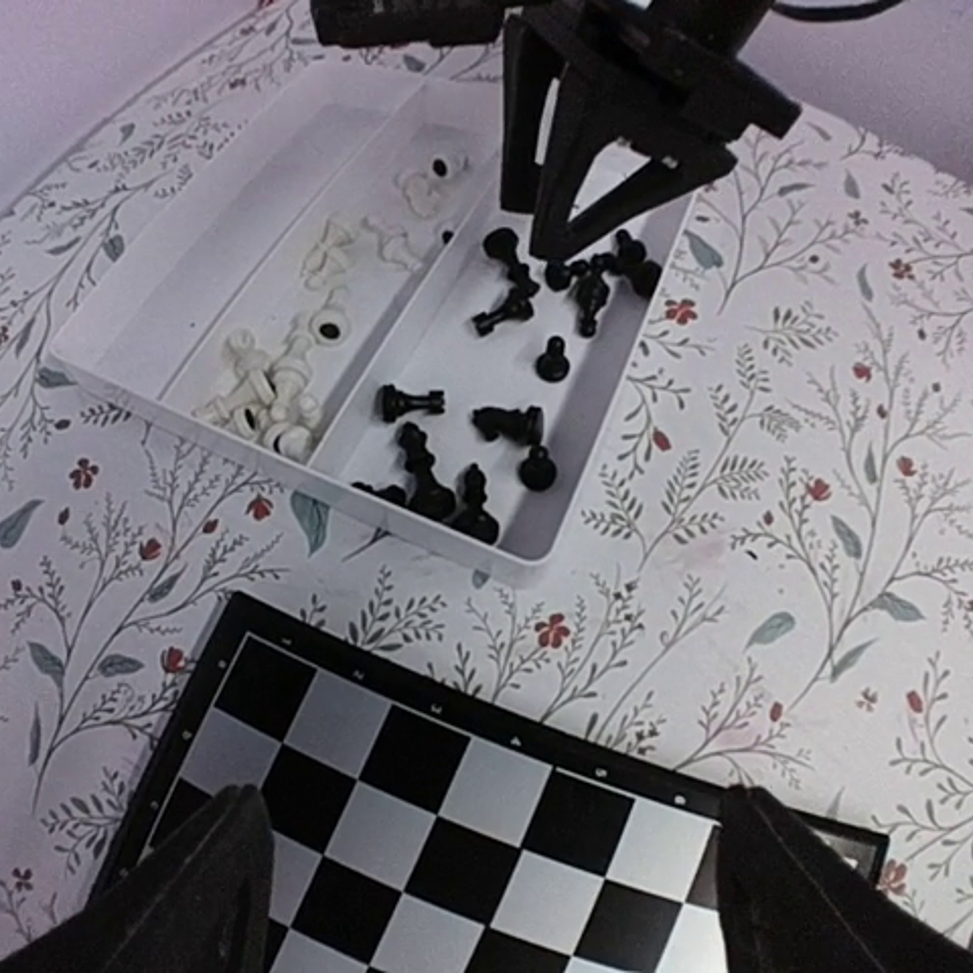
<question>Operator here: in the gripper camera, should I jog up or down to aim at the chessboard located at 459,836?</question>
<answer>Down.</answer>
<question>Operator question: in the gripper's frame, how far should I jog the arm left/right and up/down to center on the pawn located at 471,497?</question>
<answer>Left 0.9 cm and down 4.4 cm.</answer>
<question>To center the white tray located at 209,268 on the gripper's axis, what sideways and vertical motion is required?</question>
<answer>Left 15.9 cm and up 4.0 cm.</answer>
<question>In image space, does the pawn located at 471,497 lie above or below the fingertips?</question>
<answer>Above.</answer>
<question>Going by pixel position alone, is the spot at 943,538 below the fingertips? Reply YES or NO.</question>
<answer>NO.</answer>
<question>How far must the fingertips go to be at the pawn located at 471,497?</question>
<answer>~19.7 cm.</answer>
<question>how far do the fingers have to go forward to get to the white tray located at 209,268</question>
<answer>~30.7 cm.</answer>
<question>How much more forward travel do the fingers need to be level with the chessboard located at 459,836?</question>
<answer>~8.4 cm.</answer>
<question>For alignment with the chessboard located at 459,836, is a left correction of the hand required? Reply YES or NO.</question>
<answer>YES.</answer>
